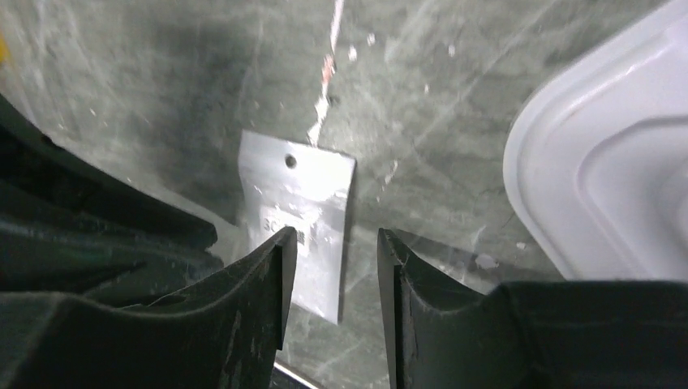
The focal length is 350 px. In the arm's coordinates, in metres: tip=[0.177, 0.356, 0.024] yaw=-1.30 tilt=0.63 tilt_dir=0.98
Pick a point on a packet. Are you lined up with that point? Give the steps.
Packet: at (297, 176)
Where the gripper would land if lowered straight down: (351, 222)
Error right in the picture: about -0.027 m
Error up in the picture: about 0.018 m
Picture right, in the arm's axes = (cos(yaw), sin(yaw)) = (cos(-1.30), sin(-1.30)) = (0.267, -0.964)
Picture up, in the arm's axes = (-sin(yaw), cos(yaw)) = (0.964, 0.267)
Move = error right * picture right + error up * picture up = -0.027 * (0.267, -0.964) + 0.018 * (0.964, 0.267) = (0.010, 0.031) m
Goal = tip + move = (0.177, 0.356) + (0.010, 0.031) = (0.187, 0.387) m
Length of the move = sqrt(0.010^2 + 0.031^2) = 0.033 m
Lined up (within 0.02 m)? 0.033 >= 0.02, so no
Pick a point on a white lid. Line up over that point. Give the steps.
White lid: at (595, 153)
Where the gripper would land if lowered straight down: (351, 222)
Error right in the picture: about 0.082 m
Error up in the picture: about 0.047 m
Picture right, in the arm's axes = (cos(yaw), sin(yaw)) = (cos(-1.30), sin(-1.30)) = (0.267, -0.964)
Picture up, in the arm's axes = (-sin(yaw), cos(yaw)) = (0.964, 0.267)
Move = error right * picture right + error up * picture up = 0.082 * (0.267, -0.964) + 0.047 * (0.964, 0.267) = (0.067, -0.066) m
Goal = tip + move = (0.177, 0.356) + (0.067, -0.066) = (0.244, 0.290) m
Length of the move = sqrt(0.067^2 + (-0.066)^2) = 0.094 m
Lined up to begin with (within 0.02 m)? 0.094 >= 0.02, so no
